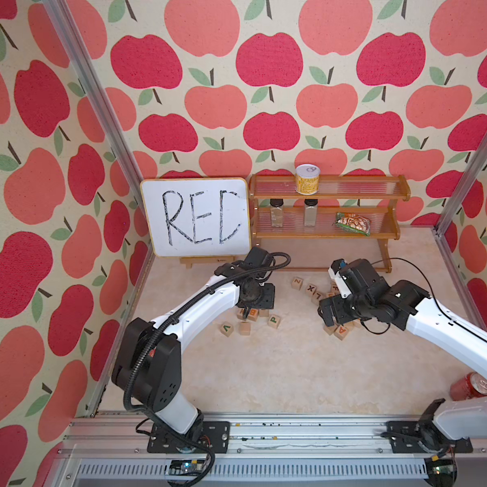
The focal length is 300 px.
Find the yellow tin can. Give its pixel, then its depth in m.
(307, 177), 0.881 m
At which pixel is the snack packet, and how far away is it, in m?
(361, 223), 0.953 m
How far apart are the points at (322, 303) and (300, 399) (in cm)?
30.6
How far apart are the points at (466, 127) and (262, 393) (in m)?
1.026
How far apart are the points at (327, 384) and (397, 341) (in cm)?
25.9
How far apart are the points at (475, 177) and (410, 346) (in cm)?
63.5
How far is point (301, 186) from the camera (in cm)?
89.7
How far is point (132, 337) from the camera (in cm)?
45.7
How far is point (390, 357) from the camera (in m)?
0.899
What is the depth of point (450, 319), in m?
0.496
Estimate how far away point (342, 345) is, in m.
0.911
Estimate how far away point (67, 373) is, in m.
0.742
